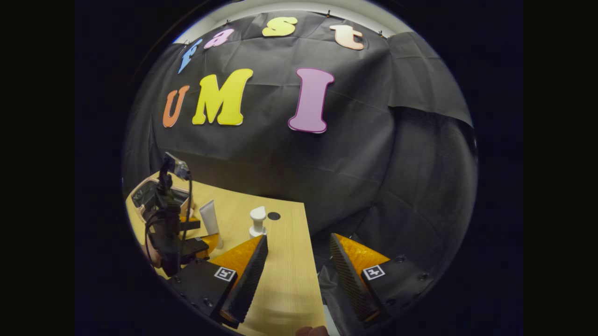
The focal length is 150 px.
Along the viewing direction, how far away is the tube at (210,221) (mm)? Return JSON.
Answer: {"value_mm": 365}
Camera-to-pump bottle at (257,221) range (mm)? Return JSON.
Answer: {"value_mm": 365}
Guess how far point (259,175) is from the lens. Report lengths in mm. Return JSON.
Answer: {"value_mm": 750}
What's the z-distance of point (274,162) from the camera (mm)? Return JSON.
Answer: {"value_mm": 721}
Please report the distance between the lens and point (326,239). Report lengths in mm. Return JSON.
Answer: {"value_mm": 938}
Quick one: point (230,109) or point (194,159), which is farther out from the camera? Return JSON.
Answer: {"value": "point (194,159)"}
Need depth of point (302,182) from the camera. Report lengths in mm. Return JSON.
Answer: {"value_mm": 767}
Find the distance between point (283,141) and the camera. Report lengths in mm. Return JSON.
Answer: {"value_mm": 679}
